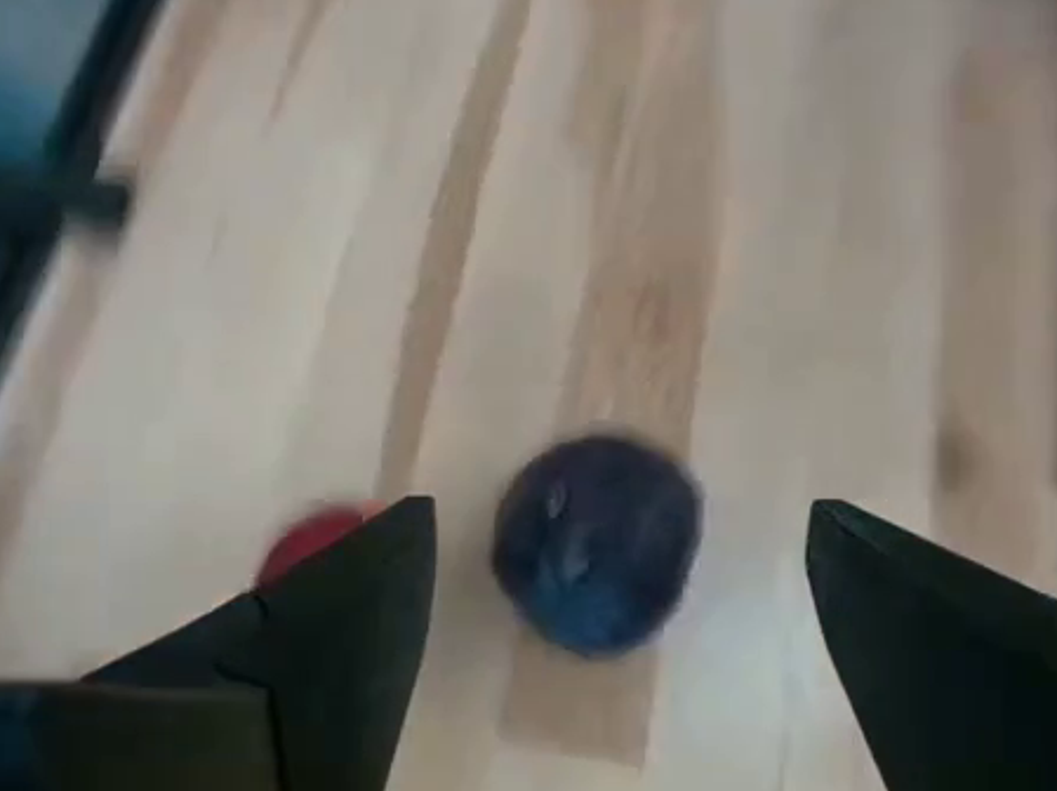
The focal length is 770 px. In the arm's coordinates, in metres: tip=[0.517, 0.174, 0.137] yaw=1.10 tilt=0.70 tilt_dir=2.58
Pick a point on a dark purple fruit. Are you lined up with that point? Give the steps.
Dark purple fruit: pixel (599, 544)
Where the gripper would land, going straight down: (566, 593)
Offset right in the image ≈ 0.008 m
Offset up in the image ≈ 0.012 m
Image right, in the arm's axes = (cos(yaw), sin(yaw)) = (cos(1.10), sin(1.10)) = (0.454, 0.891)
Image up, in the arm's axes = (-sin(yaw), cos(yaw)) = (-0.891, 0.454)
Move = offset right · image right + offset up · image up = 0.008 · (0.454, 0.891) + 0.012 · (-0.891, 0.454) = (-0.007, 0.013) m
New position = tip + move = (0.517, 0.174) + (-0.007, 0.013) = (0.510, 0.187) m
Distance to move = √((-0.007)² + 0.013²) = 0.015 m
Lined up (within 0.02 m)? 0.015 < 0.02, so yes
